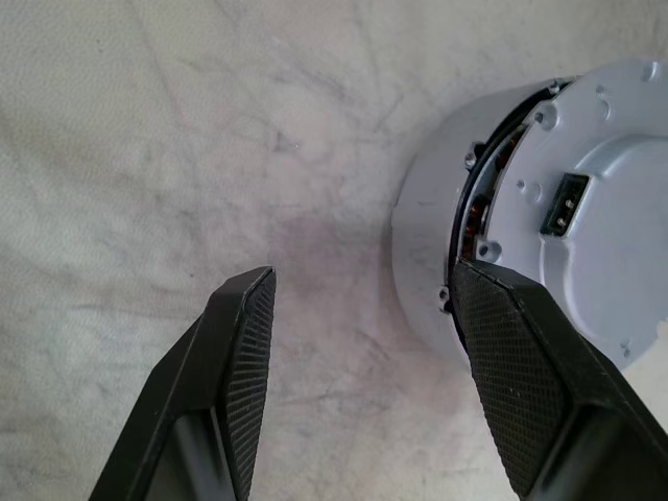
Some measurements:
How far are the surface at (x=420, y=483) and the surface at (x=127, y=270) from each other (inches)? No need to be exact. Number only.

5

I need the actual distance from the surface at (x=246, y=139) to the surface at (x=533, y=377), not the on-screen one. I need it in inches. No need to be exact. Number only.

4

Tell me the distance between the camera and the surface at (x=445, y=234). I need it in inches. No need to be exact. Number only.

4

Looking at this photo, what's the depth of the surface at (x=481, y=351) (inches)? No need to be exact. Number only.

3

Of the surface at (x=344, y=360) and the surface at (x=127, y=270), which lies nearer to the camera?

surface at (x=127, y=270)

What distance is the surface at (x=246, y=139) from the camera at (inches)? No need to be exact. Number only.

5

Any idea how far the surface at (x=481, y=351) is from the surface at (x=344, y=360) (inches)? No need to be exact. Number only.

2

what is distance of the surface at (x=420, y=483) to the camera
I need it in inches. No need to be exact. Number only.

6

